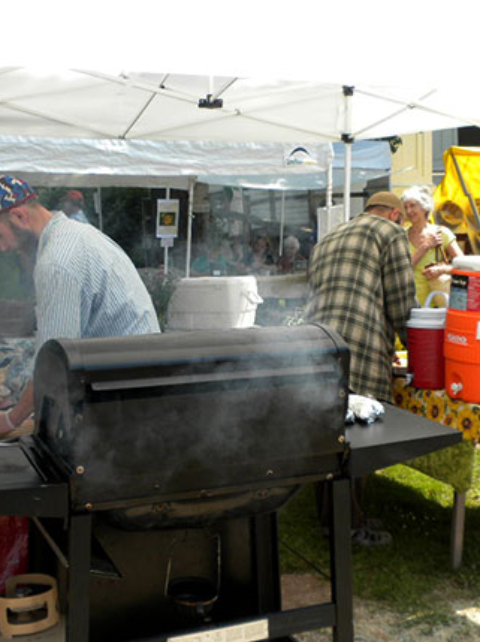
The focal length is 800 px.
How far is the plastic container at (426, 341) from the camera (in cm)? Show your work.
Endpoints: (431, 292), (428, 390)
Real size ≈ 40.5 cm
Size in the image = √((431 - 428)² + (390 - 292)²) = 98 px
Distance from the camera = focal length × real size / size in the image = 800 × 40.5 / 98 = 330.6 cm
